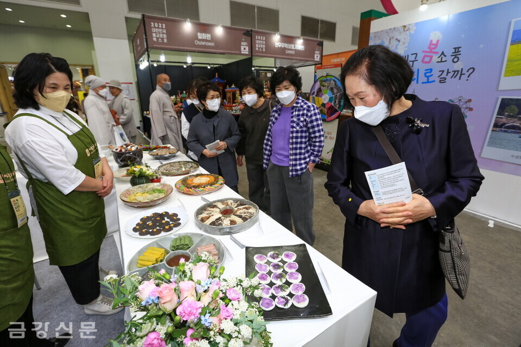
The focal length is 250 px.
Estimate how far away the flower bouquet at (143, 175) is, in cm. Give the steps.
Opposite edges: (129, 180), (157, 174)
Actual span ~ 21.9 cm
Span in the image = sqrt((157 - 129)**2 + (180 - 174)**2) = 29 px
Distance from the camera = focal length * actual span / span in the image = 250 * 21.9 / 29 = 188.8 cm
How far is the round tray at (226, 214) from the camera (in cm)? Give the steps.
Opposite edges: (194, 218), (259, 212)
Actual span ~ 33.8 cm
Span in the image = sqrt((259 - 194)**2 + (218 - 212)**2) = 65 px
Distance from the camera = focal length * actual span / span in the image = 250 * 33.8 / 65 = 130.0 cm
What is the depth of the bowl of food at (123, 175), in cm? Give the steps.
Opposite edges: (113, 176), (131, 176)
Actual span ~ 15.0 cm
Span in the image = 131 - 113 = 18 px
Distance from the camera = focal length * actual span / span in the image = 250 * 15.0 / 18 = 208.3 cm
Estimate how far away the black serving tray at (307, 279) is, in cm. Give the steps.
Opposite edges: (246, 247), (331, 314)
Actual span ~ 39.6 cm
Span in the image = sqrt((331 - 246)**2 + (314 - 247)**2) = 108 px
Distance from the camera = focal length * actual span / span in the image = 250 * 39.6 / 108 = 91.7 cm
